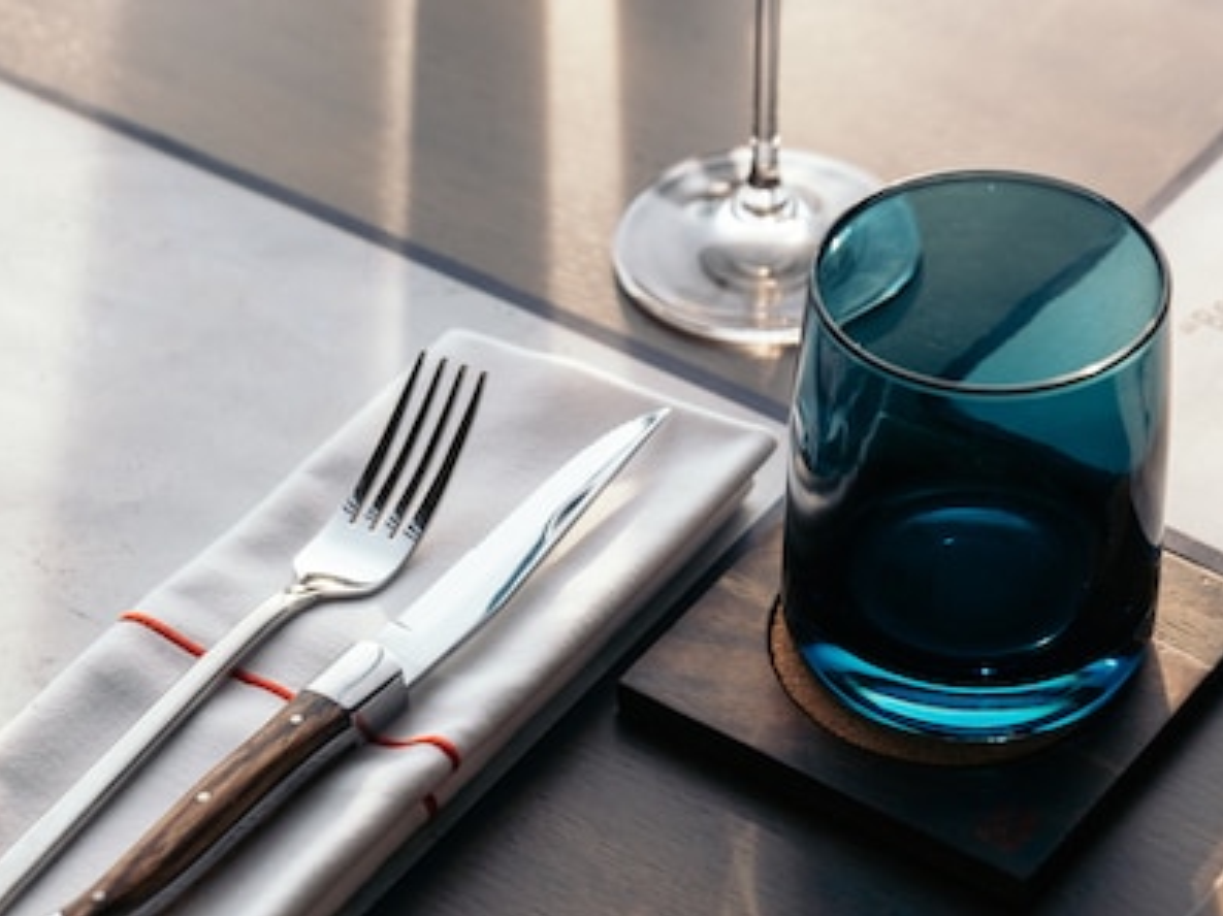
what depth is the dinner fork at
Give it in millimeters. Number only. 942
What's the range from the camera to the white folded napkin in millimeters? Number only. 870
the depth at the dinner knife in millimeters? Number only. 887
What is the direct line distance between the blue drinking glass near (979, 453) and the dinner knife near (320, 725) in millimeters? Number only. 155
